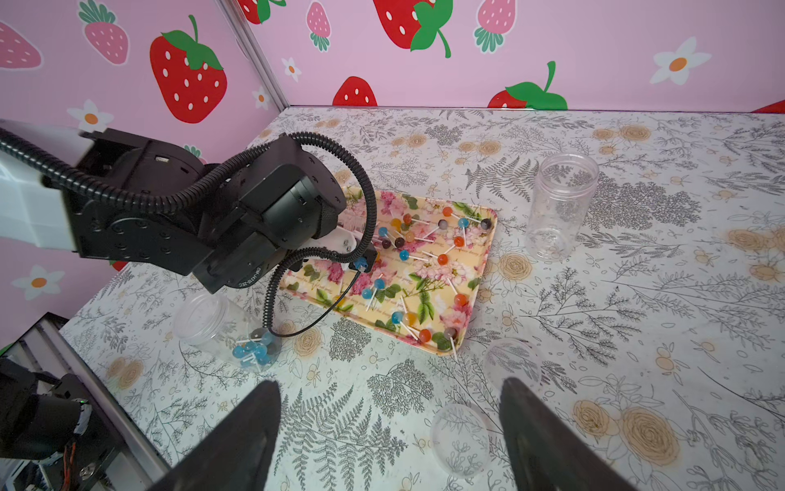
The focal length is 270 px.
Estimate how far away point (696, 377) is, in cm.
25.0
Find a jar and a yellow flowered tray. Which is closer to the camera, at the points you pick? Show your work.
Jar: at (565, 181), depth ≈ 29.2 cm
Yellow flowered tray: at (415, 280), depth ≈ 37.8 cm
Compare the depths: 29.2 < 37.8
Closer to the camera: jar
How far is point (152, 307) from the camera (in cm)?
49.1
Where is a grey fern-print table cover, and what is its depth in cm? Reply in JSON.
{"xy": [650, 323], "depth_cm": 28.3}
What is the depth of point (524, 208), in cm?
40.6
